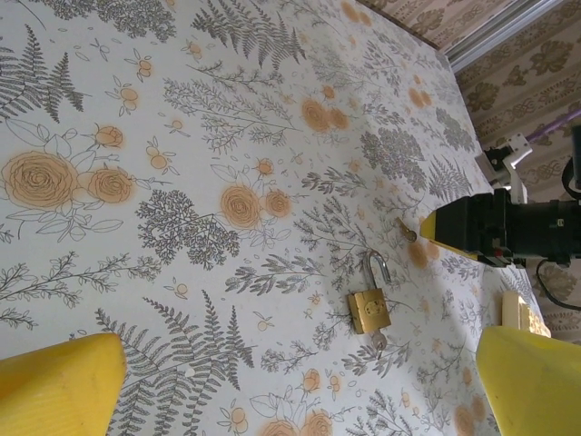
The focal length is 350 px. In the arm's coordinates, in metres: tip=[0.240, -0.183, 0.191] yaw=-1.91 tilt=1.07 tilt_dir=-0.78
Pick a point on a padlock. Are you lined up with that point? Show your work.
Padlock: at (369, 306)
Where the gripper would land if lowered straight down: (126, 375)
Gap right in the image ≈ 0.209 m
Gap up in the image ≈ 0.068 m
Image right, in the arm's axes = (cos(yaw), sin(yaw)) = (cos(-1.91), sin(-1.91)) = (-0.333, -0.943)
Image up, in the arm's axes = (-sin(yaw), cos(yaw)) = (0.943, -0.333)
Move = gap right * image right + gap up * image up = 0.209 * (-0.333, -0.943) + 0.068 * (0.943, -0.333) = (-0.005, -0.220) m
Goal = tip + move = (0.240, -0.183) + (-0.005, -0.220) = (0.235, -0.403) m
Distance to move = sqrt((-0.005)^2 + (-0.220)^2) = 0.220 m
Lined up (within 0.02 m)? 0.220 >= 0.02, so no
